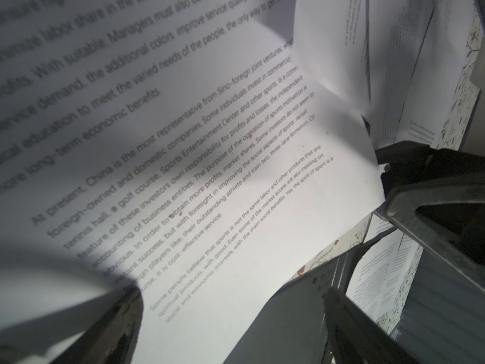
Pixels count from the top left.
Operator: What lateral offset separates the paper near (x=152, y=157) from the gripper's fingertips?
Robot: About 0.032 meters to the left.
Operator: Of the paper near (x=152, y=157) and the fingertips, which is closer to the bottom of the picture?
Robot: The fingertips are closer to the bottom edge than the paper near (x=152, y=157).
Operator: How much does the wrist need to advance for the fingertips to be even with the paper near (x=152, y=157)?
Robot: 0.018 meters forward.
